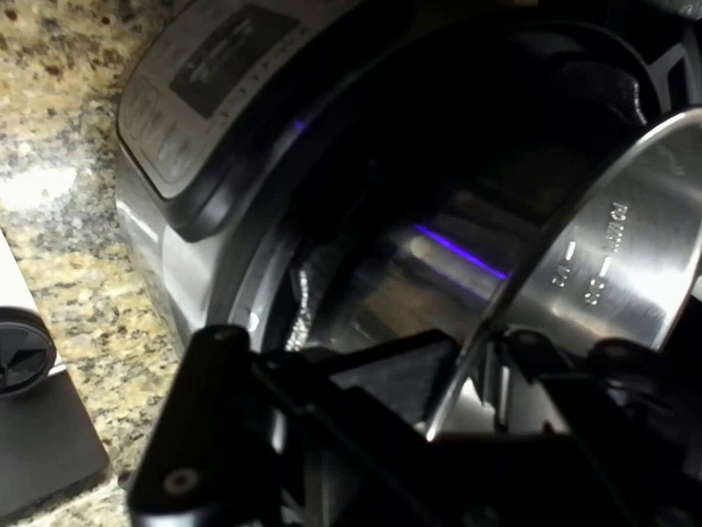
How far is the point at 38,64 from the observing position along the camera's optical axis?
26.6 cm

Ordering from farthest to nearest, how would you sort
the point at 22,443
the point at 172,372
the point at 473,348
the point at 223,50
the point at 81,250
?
1. the point at 22,443
2. the point at 172,372
3. the point at 81,250
4. the point at 223,50
5. the point at 473,348

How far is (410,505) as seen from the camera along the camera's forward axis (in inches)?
3.00

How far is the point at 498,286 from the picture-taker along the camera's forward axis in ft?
0.45

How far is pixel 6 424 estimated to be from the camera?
0.48 meters

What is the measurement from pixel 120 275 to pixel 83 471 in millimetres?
192

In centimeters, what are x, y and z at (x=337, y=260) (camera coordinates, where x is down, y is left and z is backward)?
(-0.1, 0.4, -15.9)

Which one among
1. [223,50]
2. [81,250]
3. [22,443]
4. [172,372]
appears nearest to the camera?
[223,50]

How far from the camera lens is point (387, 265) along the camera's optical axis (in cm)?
15.5

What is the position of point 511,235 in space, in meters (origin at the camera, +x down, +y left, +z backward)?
(-0.007, -0.042, -0.141)

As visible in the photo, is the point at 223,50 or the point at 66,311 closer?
the point at 223,50

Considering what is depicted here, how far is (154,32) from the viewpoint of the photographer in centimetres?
28.6

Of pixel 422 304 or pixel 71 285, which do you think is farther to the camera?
pixel 71 285

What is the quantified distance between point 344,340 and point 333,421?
66 mm

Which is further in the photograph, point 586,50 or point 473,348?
point 586,50

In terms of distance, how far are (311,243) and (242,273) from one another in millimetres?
24

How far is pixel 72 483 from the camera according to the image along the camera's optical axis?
0.42 metres

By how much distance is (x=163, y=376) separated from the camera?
0.40 meters

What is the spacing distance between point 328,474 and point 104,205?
27.5 centimetres

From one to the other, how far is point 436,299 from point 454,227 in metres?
0.02

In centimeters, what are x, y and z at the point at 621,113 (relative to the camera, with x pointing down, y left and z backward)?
(-5.1, -9.1, -18.0)

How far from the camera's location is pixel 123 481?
420mm

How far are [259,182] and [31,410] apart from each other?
1.485ft
